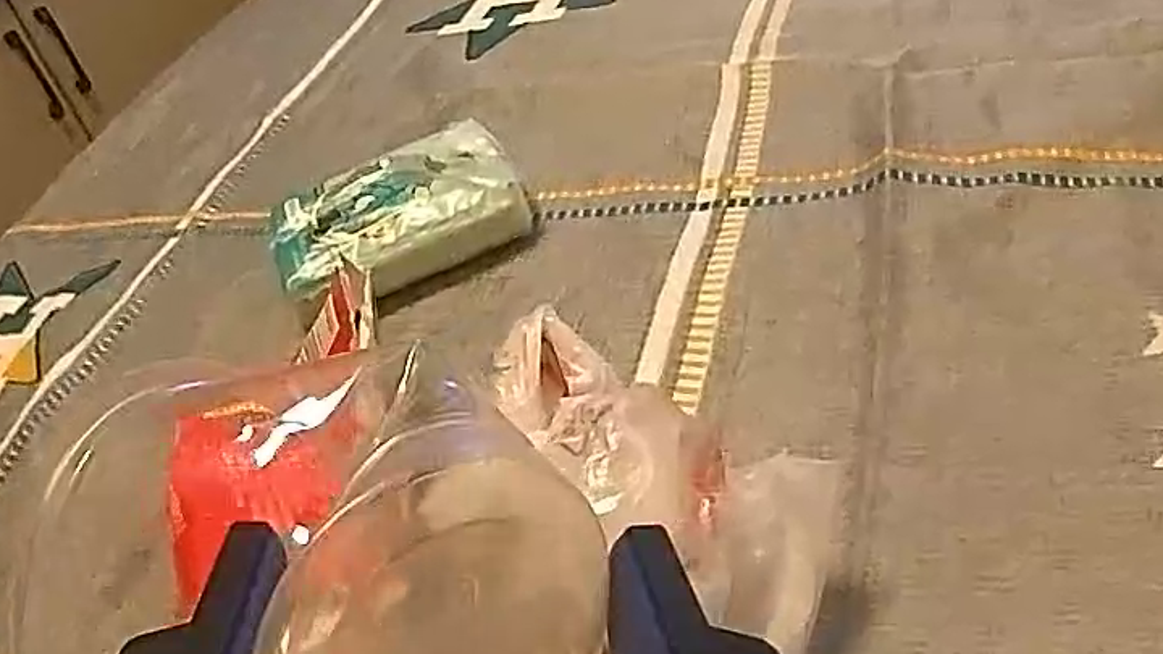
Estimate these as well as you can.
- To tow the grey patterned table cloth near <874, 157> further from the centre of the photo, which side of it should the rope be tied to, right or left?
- right
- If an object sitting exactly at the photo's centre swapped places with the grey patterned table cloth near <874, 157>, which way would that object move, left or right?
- right
